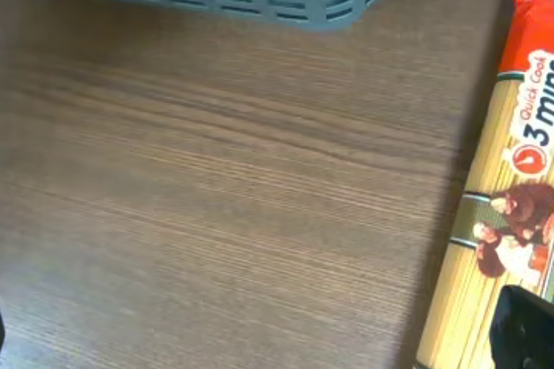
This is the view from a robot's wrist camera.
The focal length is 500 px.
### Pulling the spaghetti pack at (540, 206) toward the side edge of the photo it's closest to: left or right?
Right.

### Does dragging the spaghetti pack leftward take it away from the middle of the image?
No.

